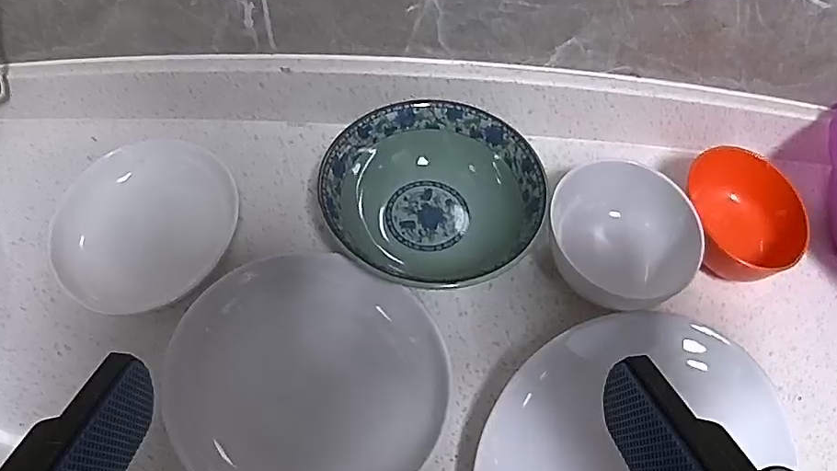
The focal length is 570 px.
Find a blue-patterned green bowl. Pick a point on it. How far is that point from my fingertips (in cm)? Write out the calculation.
Where the fingertips would meet: pixel (390, 357), depth ≈ 13.1 cm
Blue-patterned green bowl: pixel (432, 192), depth ≈ 41.3 cm
Forward = object depth − fingertip depth = 41.3 − 13.1 = 28.2 cm
Right of the fingertips ≈ 3.0 cm
Down from the fingertips ≈ -4.8 cm
Distance = √(forward² + right² + down²) = √(28.2² + 3.0² + (-4.8)²) = 28.8 cm
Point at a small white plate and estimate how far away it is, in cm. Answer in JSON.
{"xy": [143, 224], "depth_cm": 42.2}
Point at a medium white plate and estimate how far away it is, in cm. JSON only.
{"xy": [308, 385], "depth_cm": 34.7}
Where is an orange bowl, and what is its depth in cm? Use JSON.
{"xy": [750, 211], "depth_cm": 40.9}
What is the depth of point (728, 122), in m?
0.40
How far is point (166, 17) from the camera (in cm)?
36.4
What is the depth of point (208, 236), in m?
0.41
